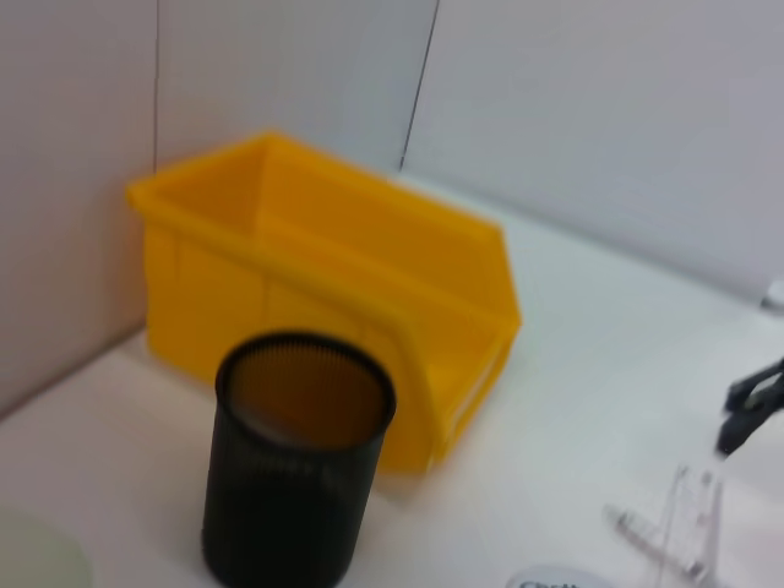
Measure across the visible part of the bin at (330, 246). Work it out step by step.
True size ≈ 25.8 cm
Edge pixels: (126, 190), (497, 379)
Size in the image = √((497 − 126)² + (379 − 190)²) = 416 px
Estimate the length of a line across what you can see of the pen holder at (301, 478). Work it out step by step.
True size ≈ 7.4 cm
Edge pixels: (211, 455), (375, 470)
Size in the image = √((375 − 211)² + (470 − 455)²) = 165 px
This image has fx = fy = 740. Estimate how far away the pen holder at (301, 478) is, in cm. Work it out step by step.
Depth = focal length × true size / size in the image = 740 × 7.4 / 165 = 33.2 cm
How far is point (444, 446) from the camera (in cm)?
40.6
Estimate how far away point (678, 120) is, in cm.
70.9
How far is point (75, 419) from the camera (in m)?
0.44
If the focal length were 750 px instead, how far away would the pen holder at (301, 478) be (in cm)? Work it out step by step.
Depth = focal length × true size / size in the image = 750 × 7.4 / 165 = 33.6 cm
